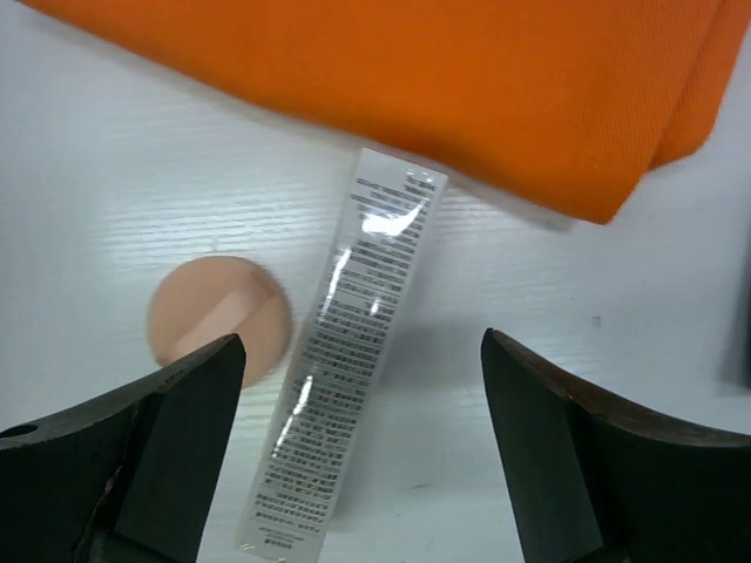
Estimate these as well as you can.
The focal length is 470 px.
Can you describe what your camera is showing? My dark gripper fingers are over a pale surface with a long, narrow, pale item covered in printed text, a round tan object beside it, and an orange cloth at the top.
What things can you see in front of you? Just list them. Orange cloth, long pale printed item, round tan object, dark object at right edge, gripper fingers
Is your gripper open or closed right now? It is open.
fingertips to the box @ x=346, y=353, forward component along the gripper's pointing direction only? 1.4 cm
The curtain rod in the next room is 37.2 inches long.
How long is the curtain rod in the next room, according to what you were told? 37.2 inches
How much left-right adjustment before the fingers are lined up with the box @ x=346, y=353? Left by 0.7 cm
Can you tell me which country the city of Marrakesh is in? Marrakesh is in Morocco.
